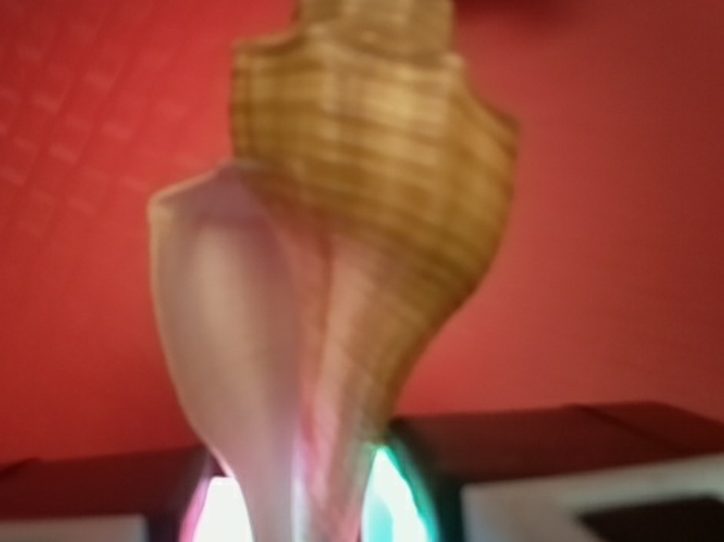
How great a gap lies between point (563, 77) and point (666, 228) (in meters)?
0.040

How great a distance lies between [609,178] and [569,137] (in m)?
0.013

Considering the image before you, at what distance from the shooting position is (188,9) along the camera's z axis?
103mm

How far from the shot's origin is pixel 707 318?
0.389 ft

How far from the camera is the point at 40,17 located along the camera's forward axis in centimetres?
9.8

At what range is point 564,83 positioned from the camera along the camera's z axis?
0.114 metres

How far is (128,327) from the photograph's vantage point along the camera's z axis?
9.8cm

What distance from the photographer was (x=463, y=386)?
10.7 cm

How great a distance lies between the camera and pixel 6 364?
92 mm

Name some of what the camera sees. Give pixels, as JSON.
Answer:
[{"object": "shell", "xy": [348, 224]}]

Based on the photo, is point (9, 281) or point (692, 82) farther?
point (692, 82)

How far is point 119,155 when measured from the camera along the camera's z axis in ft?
0.325

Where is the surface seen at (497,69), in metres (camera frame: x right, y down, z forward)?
(0.029, -0.043, 0.113)

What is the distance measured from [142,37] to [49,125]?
0.026m

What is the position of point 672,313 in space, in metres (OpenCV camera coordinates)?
(0.070, 0.009, 0.117)

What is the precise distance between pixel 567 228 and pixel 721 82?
55 millimetres
